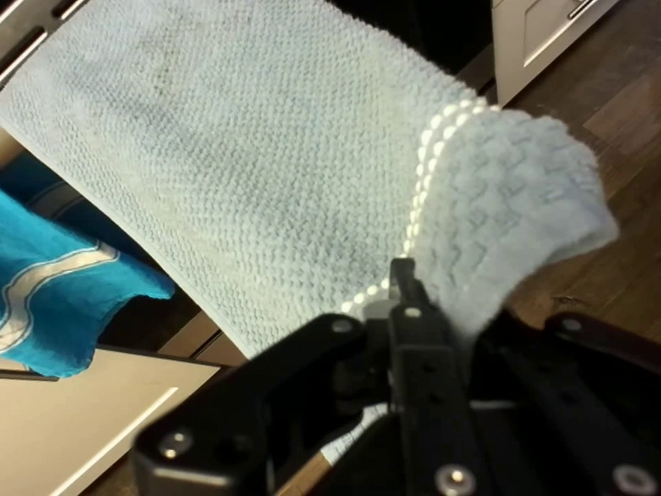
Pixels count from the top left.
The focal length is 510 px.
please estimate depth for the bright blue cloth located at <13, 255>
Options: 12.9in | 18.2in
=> 18.2in
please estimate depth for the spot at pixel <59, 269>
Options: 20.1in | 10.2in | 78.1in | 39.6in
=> 20.1in
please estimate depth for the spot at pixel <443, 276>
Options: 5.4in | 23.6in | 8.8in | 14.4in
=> 5.4in
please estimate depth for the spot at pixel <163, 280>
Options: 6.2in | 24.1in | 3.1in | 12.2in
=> 24.1in
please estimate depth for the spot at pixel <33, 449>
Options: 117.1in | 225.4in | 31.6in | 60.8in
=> 31.6in
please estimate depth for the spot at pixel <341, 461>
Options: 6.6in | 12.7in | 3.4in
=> 3.4in
